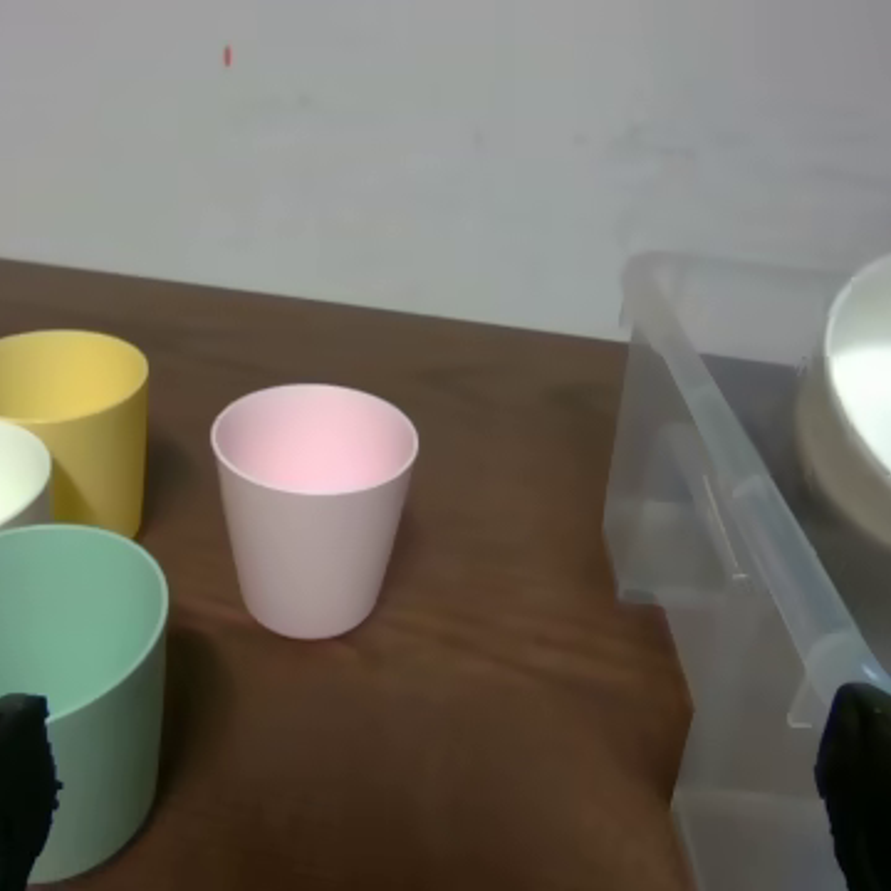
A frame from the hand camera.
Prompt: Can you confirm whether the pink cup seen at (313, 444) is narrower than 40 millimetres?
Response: no

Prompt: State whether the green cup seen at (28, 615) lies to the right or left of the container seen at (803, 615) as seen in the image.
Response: left

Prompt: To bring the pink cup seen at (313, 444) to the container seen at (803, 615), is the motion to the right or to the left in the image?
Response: right

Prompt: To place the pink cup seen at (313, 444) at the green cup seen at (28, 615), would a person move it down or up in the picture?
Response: down

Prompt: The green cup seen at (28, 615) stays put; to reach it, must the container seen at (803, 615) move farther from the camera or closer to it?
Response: farther

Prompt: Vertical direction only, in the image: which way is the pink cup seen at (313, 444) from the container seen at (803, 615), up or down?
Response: up

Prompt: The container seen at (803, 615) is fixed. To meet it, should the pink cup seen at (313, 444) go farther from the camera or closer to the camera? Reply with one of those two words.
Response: closer

